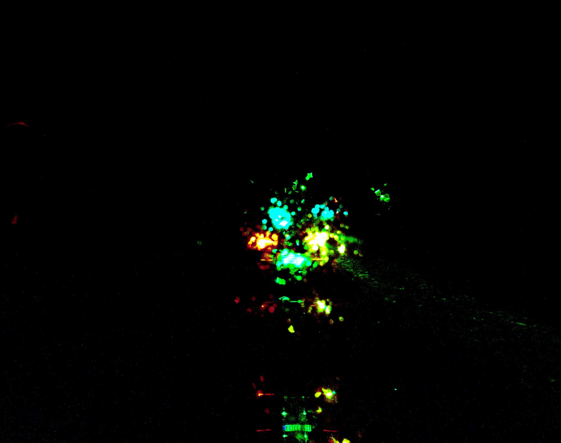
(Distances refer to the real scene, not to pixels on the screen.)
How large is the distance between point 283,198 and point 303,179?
6.81 meters

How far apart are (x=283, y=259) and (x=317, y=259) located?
2.60 feet

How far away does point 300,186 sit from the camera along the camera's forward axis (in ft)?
162

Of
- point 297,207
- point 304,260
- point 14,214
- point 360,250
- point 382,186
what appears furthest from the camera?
point 297,207

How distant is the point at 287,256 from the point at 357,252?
483 cm

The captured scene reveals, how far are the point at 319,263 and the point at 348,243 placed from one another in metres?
7.68

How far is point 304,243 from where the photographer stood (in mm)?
4970

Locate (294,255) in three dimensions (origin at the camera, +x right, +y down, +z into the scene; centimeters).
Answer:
(23, 82, 492)

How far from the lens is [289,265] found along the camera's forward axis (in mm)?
4881

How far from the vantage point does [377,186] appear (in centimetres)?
1827

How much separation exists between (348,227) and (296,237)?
28.5ft

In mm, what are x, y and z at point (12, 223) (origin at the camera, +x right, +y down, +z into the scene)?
(-12528, 140, 9680)

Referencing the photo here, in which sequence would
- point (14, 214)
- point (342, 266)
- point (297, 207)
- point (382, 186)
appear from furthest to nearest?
point (297, 207) > point (382, 186) > point (14, 214) > point (342, 266)

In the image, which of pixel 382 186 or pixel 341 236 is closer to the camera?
pixel 341 236

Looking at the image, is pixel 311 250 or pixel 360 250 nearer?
pixel 311 250

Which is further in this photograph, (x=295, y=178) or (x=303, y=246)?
(x=295, y=178)

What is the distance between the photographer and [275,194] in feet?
166

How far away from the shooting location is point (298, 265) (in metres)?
4.87

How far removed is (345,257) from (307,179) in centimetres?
4431

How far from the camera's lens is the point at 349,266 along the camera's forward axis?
21.2 ft

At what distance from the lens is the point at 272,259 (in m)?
4.94

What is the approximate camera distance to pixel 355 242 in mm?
11165

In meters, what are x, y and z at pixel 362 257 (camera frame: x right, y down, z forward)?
(2.90, 1.36, 7.81)
